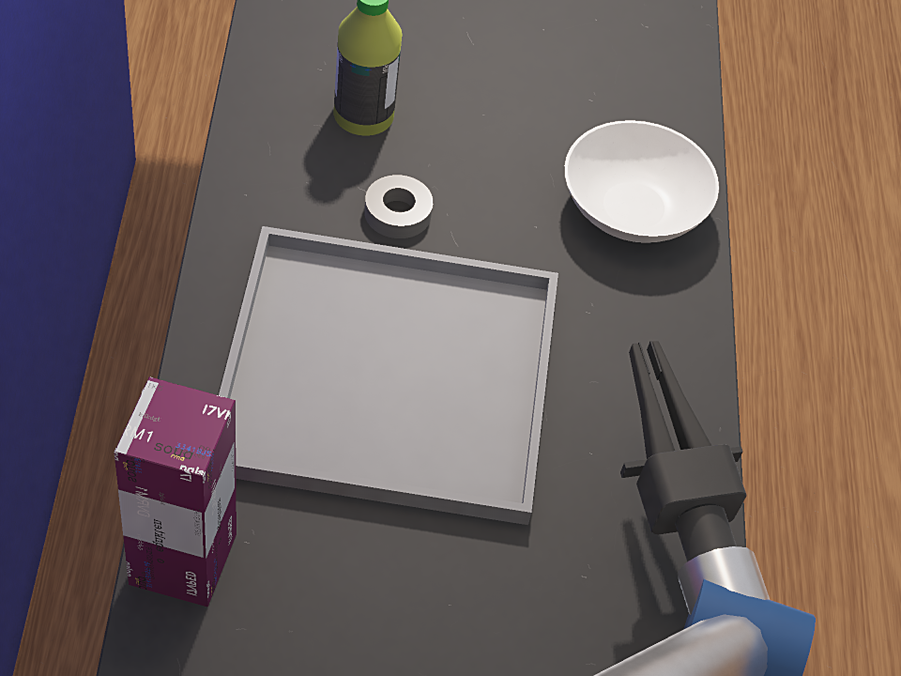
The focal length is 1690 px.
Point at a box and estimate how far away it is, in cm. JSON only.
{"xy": [177, 490], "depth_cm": 124.6}
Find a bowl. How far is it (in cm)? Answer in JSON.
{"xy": [640, 180], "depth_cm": 170.7}
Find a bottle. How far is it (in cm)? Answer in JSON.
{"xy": [367, 69], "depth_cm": 164.1}
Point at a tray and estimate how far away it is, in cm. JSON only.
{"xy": [391, 375], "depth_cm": 153.3}
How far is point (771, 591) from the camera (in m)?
2.333
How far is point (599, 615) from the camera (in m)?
1.408
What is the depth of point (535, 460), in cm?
147.1
